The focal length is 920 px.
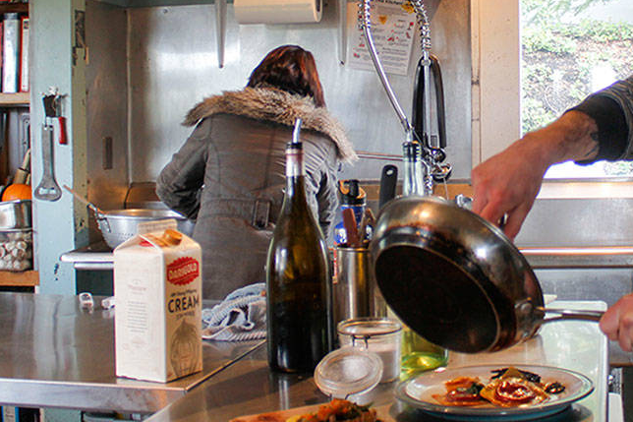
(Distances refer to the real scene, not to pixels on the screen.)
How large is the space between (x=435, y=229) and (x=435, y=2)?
292 centimetres

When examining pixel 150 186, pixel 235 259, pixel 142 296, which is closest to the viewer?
pixel 142 296

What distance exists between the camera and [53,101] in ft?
12.8

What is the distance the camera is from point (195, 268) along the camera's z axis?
59.9 inches

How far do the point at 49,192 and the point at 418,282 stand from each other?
111 inches

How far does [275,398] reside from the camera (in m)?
1.42

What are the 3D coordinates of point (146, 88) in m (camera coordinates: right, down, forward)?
(-0.78, -0.57, 4.33)

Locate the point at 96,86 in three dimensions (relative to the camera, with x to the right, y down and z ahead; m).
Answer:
(-0.94, -0.54, 4.07)

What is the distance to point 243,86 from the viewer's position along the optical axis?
4.24 metres

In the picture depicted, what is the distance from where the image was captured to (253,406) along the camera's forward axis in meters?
1.38

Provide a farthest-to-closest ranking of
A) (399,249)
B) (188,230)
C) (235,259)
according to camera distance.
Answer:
(188,230), (235,259), (399,249)

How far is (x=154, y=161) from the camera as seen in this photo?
434 cm

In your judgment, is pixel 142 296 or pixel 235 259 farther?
pixel 235 259

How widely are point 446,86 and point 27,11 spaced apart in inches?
71.6

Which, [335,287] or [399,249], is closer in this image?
[399,249]

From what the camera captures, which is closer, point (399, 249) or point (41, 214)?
point (399, 249)

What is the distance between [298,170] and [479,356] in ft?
1.49

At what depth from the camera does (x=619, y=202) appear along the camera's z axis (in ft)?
12.4

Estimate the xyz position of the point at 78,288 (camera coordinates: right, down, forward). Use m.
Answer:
(-0.93, 0.30, 3.77)

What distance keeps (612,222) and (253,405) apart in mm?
2767

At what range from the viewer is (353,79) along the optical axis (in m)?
4.05

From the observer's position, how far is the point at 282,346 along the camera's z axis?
157cm

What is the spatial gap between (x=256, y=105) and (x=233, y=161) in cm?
19
